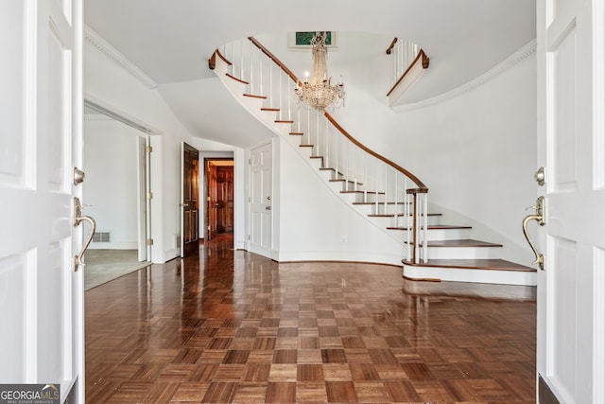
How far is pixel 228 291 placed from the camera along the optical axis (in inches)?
139

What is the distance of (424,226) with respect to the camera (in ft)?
13.6

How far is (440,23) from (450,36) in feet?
0.98

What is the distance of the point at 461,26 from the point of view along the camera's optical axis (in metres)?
3.09

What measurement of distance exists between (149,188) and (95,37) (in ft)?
7.60

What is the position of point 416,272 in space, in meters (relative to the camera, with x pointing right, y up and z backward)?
(1.37, -0.84, -4.11)

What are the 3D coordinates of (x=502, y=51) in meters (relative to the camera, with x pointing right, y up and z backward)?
(2.16, 1.63, -3.70)

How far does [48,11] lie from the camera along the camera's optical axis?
89 centimetres

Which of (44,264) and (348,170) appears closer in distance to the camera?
(44,264)

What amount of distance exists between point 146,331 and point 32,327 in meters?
1.82

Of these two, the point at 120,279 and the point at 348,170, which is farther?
the point at 348,170

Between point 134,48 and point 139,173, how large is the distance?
2.25 meters

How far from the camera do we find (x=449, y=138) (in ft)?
17.0

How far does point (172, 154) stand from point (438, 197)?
425 centimetres

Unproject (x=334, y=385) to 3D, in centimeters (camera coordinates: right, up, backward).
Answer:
(16, -92, -172)

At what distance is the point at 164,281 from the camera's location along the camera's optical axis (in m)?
4.00

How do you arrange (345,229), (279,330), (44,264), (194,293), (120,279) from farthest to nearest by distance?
(345,229) > (120,279) > (194,293) > (279,330) > (44,264)

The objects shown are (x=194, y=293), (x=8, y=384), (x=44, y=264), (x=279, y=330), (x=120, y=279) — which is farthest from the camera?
(x=120, y=279)

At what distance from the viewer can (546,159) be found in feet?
3.81

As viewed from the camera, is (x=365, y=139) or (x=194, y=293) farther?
(x=365, y=139)

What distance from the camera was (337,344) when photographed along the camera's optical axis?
7.29 feet

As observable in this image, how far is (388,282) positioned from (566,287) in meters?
3.03

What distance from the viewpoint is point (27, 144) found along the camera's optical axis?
79cm
